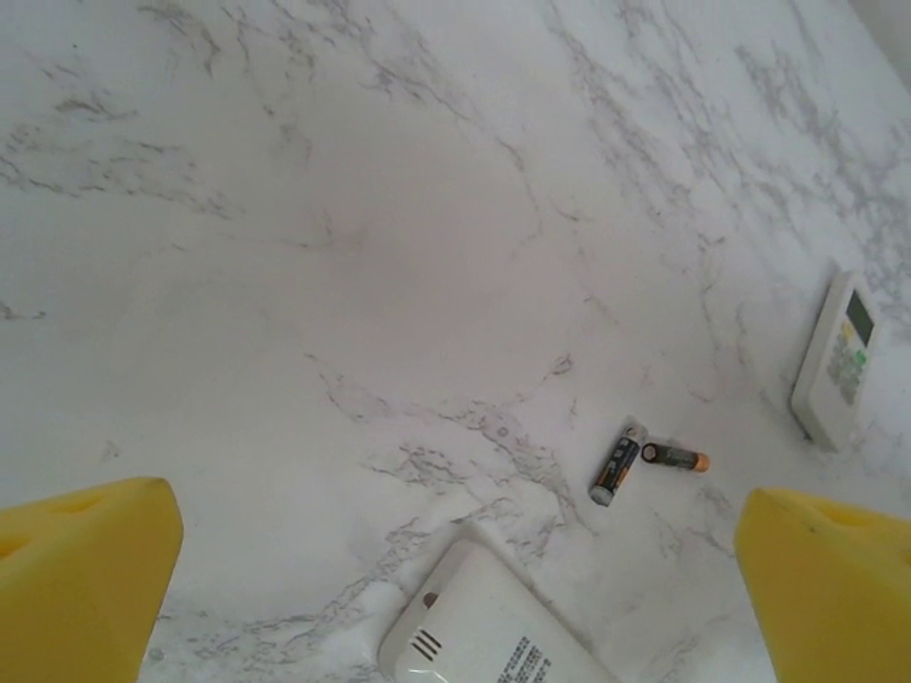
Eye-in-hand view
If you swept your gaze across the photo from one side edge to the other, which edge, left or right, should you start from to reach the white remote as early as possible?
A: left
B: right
B
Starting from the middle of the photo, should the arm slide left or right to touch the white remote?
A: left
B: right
B
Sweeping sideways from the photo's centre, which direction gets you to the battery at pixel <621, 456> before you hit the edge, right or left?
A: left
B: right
B
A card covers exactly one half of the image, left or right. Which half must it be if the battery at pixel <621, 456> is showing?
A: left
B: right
A
